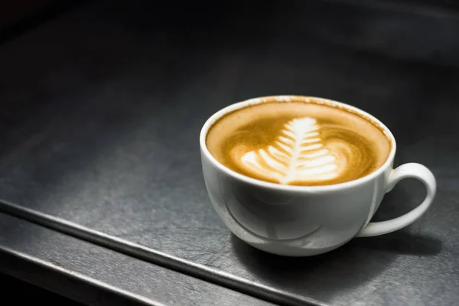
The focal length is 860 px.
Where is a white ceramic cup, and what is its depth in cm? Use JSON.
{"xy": [305, 203], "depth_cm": 39.8}
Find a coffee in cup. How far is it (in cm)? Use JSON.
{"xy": [299, 143], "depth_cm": 45.0}
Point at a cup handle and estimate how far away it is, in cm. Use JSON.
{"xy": [412, 213], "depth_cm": 43.2}
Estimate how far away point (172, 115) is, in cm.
58.6
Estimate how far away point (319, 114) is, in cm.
47.4
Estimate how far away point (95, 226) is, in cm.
45.7
